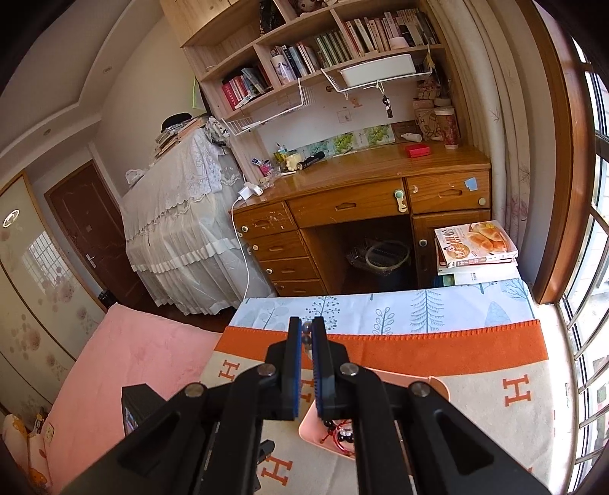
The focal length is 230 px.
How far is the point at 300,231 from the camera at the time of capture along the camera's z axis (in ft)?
3.473

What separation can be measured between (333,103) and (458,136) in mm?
698

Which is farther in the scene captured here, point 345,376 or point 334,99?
point 334,99

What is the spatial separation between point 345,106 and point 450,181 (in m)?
0.749

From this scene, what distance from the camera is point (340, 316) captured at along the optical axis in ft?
1.448

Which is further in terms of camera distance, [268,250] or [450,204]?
[268,250]

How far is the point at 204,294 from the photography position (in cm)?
153.2

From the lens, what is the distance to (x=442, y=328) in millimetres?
328

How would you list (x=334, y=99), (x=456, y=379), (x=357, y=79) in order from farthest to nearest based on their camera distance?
(x=334, y=99)
(x=357, y=79)
(x=456, y=379)

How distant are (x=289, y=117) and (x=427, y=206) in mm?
957

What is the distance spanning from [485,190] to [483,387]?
2.319ft

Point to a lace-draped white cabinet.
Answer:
(183, 229)

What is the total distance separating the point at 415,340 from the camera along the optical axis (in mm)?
333

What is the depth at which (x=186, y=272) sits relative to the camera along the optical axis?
144.9 centimetres

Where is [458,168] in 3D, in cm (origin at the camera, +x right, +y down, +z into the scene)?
(51.8, -31.7, 61.5)

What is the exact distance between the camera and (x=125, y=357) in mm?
814

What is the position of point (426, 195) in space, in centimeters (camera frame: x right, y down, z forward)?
(43.5, -24.1, 73.2)

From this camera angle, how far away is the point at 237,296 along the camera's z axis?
1356 millimetres
